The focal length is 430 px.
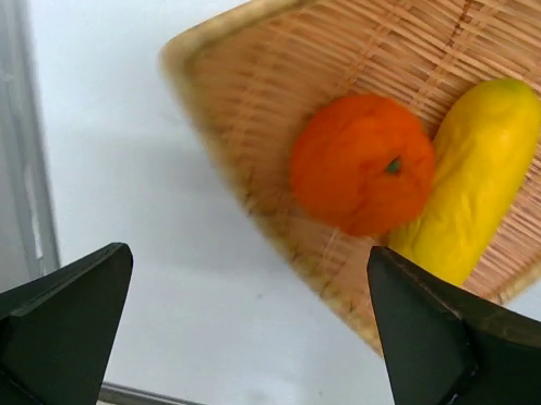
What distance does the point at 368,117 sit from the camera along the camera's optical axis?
0.178m

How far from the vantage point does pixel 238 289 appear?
0.304m

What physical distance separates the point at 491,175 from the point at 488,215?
18mm

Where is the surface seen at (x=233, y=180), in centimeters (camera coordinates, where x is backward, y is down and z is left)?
(-21.4, -1.1, 1.8)

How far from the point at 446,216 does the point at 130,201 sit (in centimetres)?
19.5

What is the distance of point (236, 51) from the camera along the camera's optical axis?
0.184 metres

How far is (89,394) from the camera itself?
11.8 cm

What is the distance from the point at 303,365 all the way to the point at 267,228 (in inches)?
5.94

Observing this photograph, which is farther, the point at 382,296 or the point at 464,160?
the point at 464,160

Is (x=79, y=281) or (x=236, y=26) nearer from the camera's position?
(x=79, y=281)

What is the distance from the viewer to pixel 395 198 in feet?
0.595

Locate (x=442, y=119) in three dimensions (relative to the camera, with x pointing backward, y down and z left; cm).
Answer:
(-21.6, -4.2, -8.6)

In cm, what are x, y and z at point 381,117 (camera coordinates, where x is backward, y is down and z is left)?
(-17.8, -3.5, -4.6)

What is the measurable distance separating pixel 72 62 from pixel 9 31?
0.043 metres

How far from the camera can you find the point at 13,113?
279 mm

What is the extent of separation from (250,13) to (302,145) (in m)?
0.060

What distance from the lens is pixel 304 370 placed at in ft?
1.087

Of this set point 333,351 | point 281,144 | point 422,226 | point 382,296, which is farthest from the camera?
point 333,351

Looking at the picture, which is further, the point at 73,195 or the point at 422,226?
the point at 73,195

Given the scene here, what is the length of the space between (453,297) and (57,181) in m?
0.268

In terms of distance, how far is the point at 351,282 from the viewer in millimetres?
258

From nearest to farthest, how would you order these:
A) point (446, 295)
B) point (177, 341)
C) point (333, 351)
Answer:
1. point (446, 295)
2. point (333, 351)
3. point (177, 341)

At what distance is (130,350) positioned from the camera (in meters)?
0.351
